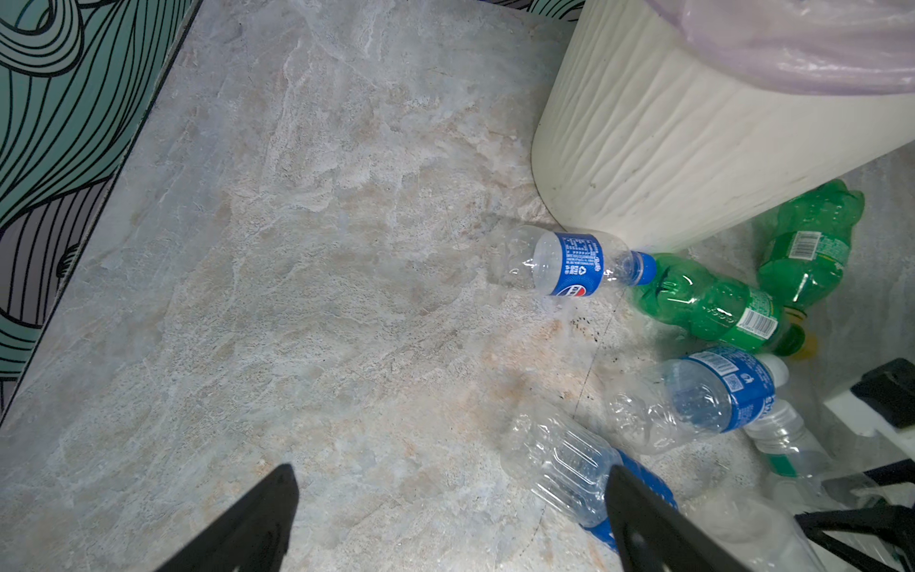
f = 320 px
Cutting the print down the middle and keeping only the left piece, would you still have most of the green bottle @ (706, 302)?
no
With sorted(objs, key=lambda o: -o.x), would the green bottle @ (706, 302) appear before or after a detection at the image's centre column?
before
